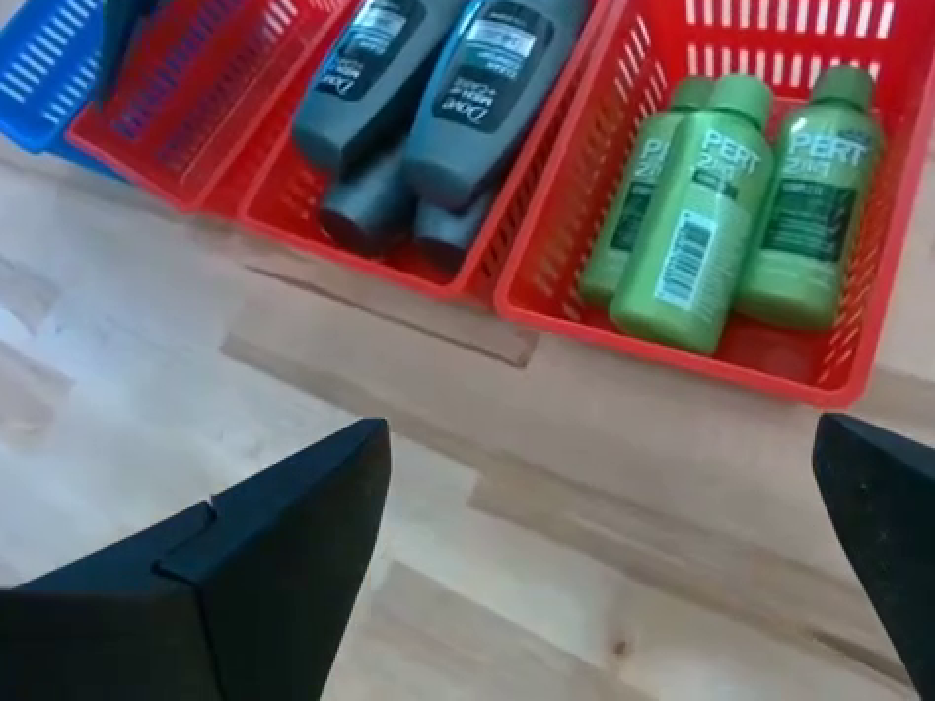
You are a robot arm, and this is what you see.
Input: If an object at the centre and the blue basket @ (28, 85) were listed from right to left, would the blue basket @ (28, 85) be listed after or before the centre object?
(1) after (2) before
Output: 1
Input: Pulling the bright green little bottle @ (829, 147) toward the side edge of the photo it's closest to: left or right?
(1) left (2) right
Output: 2
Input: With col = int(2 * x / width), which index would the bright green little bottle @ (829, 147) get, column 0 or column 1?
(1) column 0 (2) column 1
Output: 2
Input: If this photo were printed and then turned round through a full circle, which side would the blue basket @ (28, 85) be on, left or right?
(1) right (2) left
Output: 2
